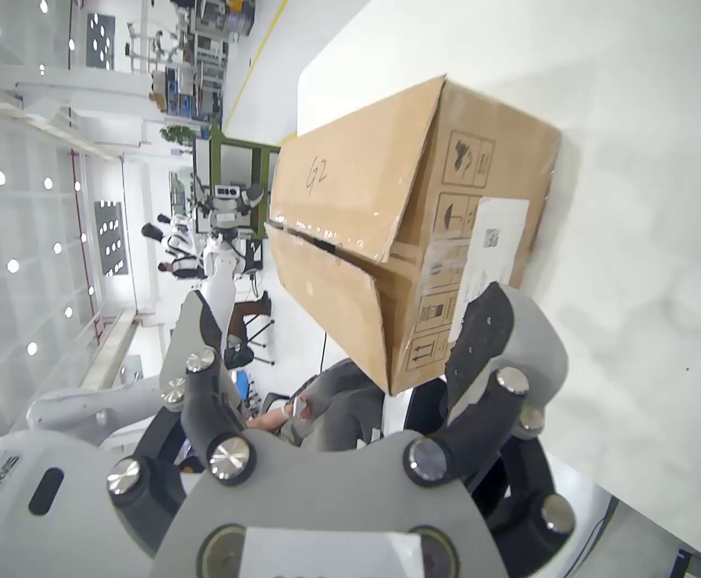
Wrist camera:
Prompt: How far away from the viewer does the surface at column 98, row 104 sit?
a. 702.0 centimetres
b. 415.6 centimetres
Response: b. 415.6 centimetres

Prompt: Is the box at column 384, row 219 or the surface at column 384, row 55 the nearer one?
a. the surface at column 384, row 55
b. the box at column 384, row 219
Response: b. the box at column 384, row 219

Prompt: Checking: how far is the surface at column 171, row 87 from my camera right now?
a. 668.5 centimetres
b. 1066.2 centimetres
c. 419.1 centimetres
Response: c. 419.1 centimetres

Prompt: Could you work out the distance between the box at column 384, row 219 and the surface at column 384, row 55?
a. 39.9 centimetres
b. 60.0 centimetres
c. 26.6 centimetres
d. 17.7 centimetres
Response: a. 39.9 centimetres

